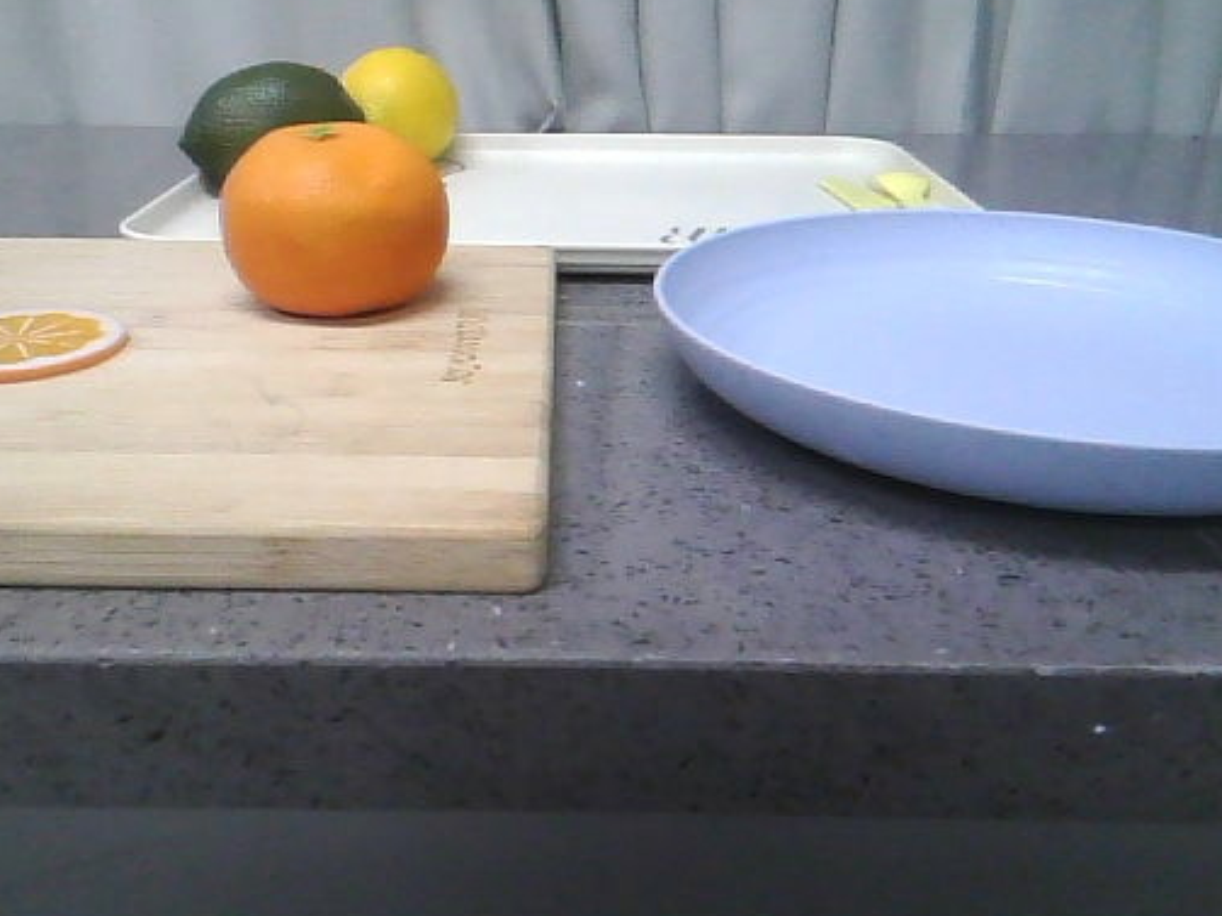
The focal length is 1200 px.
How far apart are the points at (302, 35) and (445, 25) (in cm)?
10.1
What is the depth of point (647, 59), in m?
0.811
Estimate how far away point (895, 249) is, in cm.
45.9
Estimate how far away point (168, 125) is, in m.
0.839
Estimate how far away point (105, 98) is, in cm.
84.2
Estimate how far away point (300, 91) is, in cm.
59.1
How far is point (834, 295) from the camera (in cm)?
44.3
